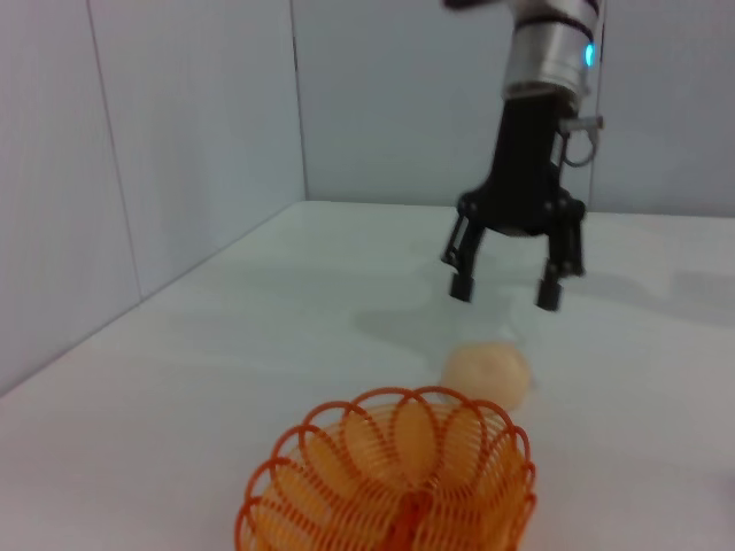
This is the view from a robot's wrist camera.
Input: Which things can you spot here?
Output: I can see a robot arm with a gripper, an orange basket with a reddish-orange object inside, a pale roundish object, a white tabletop and light grey wall panels.
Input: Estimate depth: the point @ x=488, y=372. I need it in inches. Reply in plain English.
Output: 18.8 in.
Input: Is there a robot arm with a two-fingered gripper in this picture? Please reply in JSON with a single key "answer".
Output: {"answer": "yes"}
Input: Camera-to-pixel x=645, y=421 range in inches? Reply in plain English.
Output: Its depth is about 18.4 in.
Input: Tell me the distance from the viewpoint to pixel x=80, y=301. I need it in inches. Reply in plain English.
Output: It's about 23.5 in away.
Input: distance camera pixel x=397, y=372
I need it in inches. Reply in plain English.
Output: Looks like 21.1 in.
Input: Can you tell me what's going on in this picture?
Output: A robot arm with a black two-fingered gripper hangs over a white surface, with a blurry pale peach-colored object beneath it and an orange woven-looking basket in the foreground.
